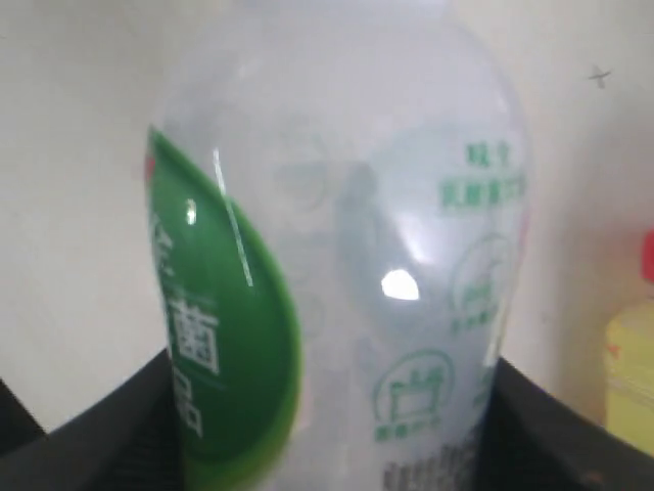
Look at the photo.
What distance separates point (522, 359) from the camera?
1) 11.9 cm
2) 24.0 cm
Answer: 2
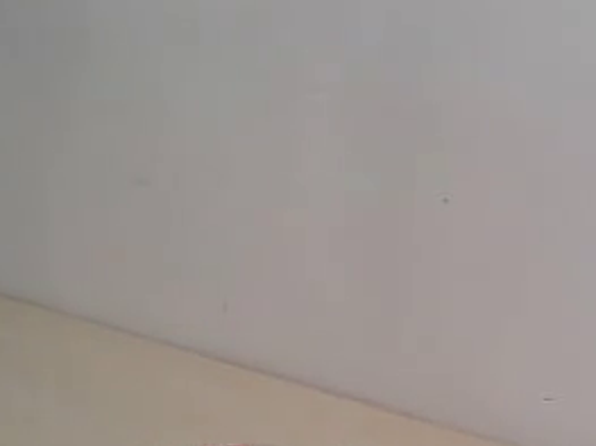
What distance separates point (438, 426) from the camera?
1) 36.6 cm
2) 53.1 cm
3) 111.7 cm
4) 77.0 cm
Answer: 4
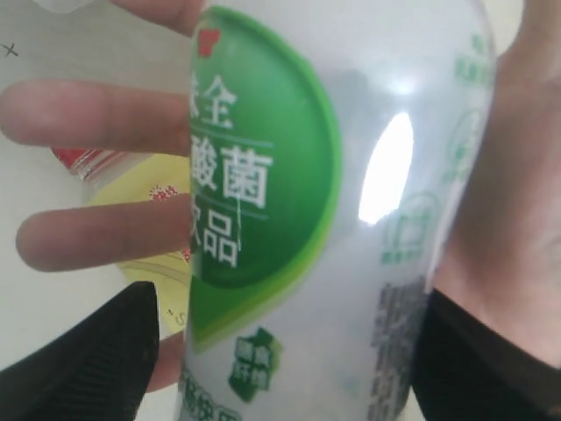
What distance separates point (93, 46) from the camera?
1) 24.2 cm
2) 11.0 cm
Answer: 1
